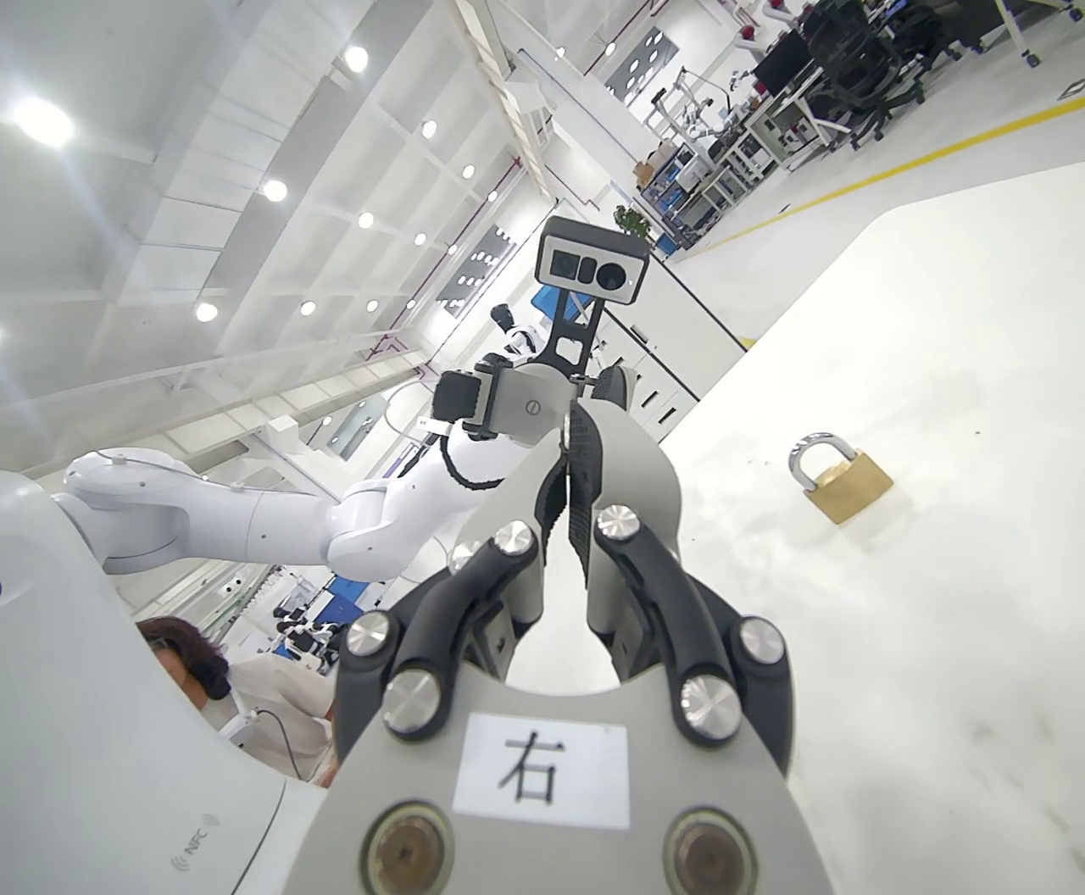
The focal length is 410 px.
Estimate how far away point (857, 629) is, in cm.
20.5
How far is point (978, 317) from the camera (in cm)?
26.6
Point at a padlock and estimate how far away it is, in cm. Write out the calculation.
Location: (849, 486)
Edges: (809, 499), (858, 451)
Span in pixels = √((858 - 809)² + (499 - 451)²) = 69 px
Actual span ≈ 4.6 cm
Depth = focal length × actual span / span in pixels = 410 × 4.6 / 69 = 27.3 cm
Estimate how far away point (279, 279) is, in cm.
401.5
